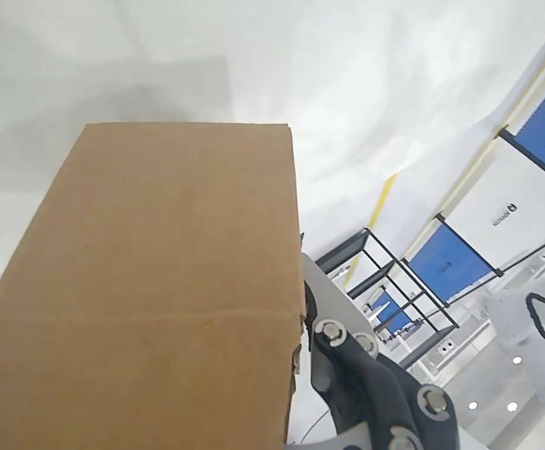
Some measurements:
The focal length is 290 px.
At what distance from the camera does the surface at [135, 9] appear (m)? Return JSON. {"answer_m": 0.117}
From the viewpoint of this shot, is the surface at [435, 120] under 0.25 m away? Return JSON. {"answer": false}
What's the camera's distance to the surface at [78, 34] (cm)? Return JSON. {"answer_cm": 11.1}
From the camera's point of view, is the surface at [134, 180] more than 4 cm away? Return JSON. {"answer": true}
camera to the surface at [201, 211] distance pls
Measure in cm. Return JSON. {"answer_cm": 7.8}
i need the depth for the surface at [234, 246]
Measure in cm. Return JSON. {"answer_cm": 7.0}
